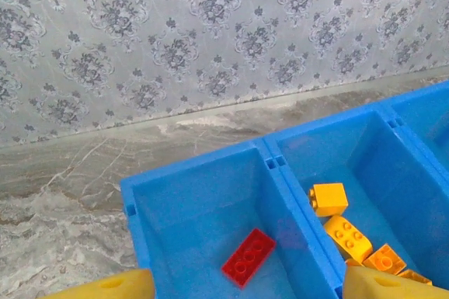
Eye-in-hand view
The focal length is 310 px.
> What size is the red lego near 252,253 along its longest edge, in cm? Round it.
6
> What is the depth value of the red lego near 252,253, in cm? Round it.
35
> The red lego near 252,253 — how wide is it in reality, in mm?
32
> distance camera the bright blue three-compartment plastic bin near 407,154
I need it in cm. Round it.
33
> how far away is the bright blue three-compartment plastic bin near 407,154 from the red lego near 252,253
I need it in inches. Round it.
8
